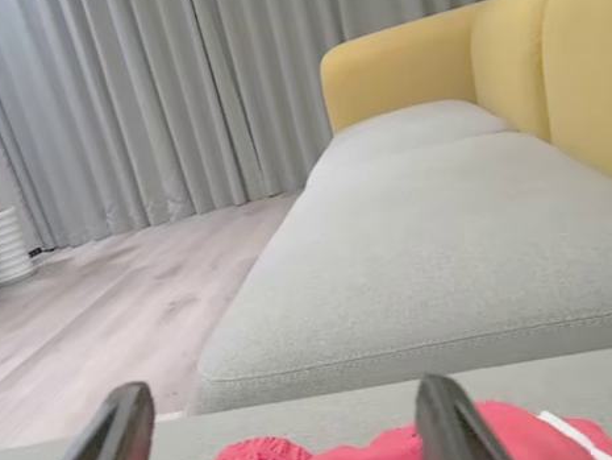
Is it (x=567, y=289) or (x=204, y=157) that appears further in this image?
(x=204, y=157)

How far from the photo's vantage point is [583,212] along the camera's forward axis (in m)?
0.771

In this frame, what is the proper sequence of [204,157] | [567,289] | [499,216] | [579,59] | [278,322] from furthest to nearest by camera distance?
[204,157] > [579,59] > [499,216] > [278,322] > [567,289]

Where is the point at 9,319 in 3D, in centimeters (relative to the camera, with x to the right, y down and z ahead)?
(-121.2, 36.1, 258.3)

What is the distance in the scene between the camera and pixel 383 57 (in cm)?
281.0

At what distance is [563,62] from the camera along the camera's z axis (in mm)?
1343

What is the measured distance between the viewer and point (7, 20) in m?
3.780

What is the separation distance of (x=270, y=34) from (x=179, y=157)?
83.3cm

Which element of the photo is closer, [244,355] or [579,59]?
[244,355]

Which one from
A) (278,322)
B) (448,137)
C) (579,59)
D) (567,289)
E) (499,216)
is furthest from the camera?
(448,137)

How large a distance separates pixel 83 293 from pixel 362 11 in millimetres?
2047

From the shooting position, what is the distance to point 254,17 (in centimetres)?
366.1

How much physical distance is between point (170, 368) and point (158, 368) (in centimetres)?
4.0

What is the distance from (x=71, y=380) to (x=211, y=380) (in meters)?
1.231

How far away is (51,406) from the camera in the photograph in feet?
5.101

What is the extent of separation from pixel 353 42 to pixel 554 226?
91.41 inches

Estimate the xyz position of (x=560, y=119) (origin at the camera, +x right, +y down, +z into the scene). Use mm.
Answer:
(518, -219, 1415)

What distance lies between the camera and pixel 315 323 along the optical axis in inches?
25.63

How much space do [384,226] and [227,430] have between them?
507 mm

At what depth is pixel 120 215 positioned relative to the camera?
3.979m

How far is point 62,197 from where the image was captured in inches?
156.71

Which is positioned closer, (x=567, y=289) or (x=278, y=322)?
(x=567, y=289)

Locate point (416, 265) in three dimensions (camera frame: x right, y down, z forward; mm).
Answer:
(118, 40, 706)
